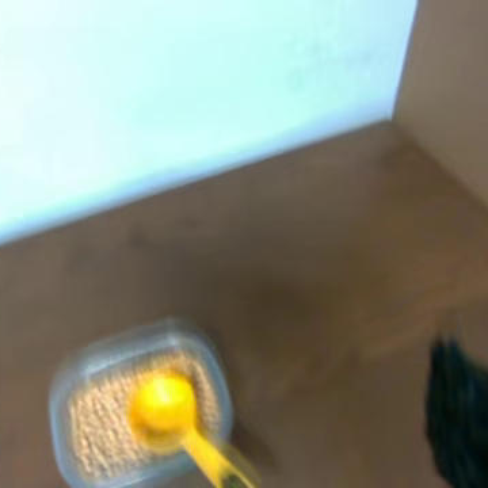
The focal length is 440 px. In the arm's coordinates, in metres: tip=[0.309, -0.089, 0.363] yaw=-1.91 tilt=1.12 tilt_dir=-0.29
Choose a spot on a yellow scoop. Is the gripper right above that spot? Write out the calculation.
Yellow scoop: pixel (161, 412)
Where the gripper would land: below the picture
Error right in the picture: about -0.061 m
Error up in the picture: about 0.100 m
Picture right, in the arm's axes = (cos(yaw), sin(yaw)) = (cos(-1.91), sin(-1.91)) = (-0.333, -0.943)
Picture up, in the arm's axes = (-sin(yaw), cos(yaw)) = (0.943, -0.333)
Move = error right * picture right + error up * picture up = -0.061 * (-0.333, -0.943) + 0.100 * (0.943, -0.333) = (0.115, 0.024) m
New position = tip + move = (0.309, -0.089) + (0.115, 0.024) = (0.424, -0.065) m
Length of the move = sqrt(0.115^2 + 0.024^2) = 0.117 m
Lined up (within 0.02 m)? 0.117 >= 0.02, so no
